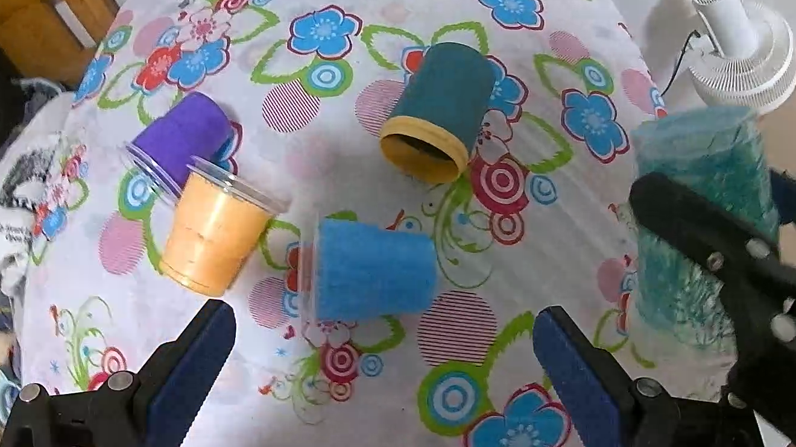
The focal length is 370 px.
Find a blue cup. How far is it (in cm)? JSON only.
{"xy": [372, 270], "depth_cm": 20.9}
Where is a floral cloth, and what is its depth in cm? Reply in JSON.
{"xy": [318, 441], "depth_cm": 22.0}
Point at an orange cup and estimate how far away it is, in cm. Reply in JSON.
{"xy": [213, 231], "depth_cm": 22.0}
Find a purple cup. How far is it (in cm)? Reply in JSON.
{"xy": [183, 140], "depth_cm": 24.6}
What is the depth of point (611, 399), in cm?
6.3
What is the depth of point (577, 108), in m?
0.325
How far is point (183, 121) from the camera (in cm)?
25.0
